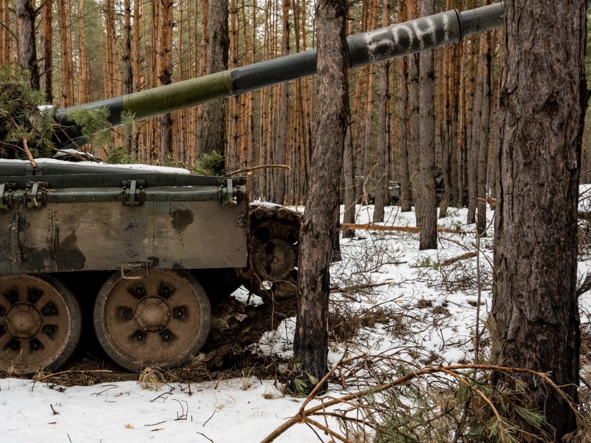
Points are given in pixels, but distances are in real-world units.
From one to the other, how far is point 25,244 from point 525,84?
3.59 m

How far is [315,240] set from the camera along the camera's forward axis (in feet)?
14.1

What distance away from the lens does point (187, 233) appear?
15.1 ft

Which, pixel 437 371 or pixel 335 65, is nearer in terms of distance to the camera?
pixel 437 371

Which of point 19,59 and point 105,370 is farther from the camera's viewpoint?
point 19,59

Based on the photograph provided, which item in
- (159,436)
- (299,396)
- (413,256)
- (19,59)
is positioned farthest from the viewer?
(413,256)

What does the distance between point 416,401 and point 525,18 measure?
4.87 feet

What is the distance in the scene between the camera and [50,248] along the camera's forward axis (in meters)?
4.42

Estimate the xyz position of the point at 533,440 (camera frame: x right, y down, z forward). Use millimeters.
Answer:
(844, 801, 2280)

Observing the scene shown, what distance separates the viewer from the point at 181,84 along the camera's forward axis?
550 centimetres

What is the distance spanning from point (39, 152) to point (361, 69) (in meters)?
16.2

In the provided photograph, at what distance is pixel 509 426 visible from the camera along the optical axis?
2.08m

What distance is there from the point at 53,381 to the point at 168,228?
5.03ft

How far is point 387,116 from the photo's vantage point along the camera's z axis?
643 inches

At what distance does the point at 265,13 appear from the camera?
24382mm

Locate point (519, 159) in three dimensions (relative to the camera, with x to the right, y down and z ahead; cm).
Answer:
(82, -23, 244)

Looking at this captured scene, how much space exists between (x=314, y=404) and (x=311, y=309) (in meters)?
0.68

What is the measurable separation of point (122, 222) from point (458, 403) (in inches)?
121

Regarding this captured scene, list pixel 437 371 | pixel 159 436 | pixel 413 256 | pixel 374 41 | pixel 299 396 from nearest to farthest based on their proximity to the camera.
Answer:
pixel 437 371
pixel 159 436
pixel 299 396
pixel 374 41
pixel 413 256

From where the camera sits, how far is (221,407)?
400 cm

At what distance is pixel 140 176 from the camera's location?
4658 mm

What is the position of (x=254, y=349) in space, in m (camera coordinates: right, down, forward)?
(-0.38, 1.16, 5.32)

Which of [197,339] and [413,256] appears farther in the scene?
[413,256]
